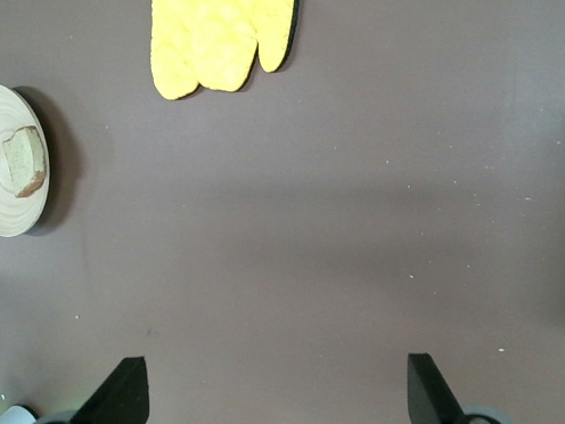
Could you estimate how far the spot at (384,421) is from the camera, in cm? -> 63.7 cm
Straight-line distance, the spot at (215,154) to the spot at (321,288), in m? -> 0.268 m
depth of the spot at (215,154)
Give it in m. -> 0.706 m
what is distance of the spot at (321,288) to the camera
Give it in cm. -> 65.1 cm
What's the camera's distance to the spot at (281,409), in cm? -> 71.8 cm
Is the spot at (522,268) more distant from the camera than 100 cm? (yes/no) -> no
